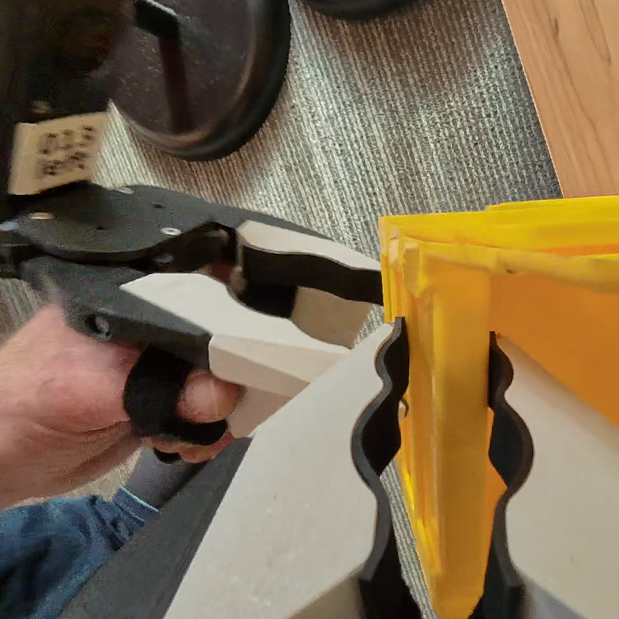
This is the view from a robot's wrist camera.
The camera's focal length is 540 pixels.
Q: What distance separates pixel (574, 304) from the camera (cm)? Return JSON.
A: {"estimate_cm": 17.2}
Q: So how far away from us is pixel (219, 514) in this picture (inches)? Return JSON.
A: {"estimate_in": 3.2}
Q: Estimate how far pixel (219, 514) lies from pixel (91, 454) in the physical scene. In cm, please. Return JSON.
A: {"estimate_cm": 18.0}
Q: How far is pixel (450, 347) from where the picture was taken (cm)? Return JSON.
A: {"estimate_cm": 11.8}
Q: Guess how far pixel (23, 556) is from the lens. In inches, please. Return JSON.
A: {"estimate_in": 24.4}
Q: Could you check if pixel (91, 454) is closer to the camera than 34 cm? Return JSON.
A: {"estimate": true}
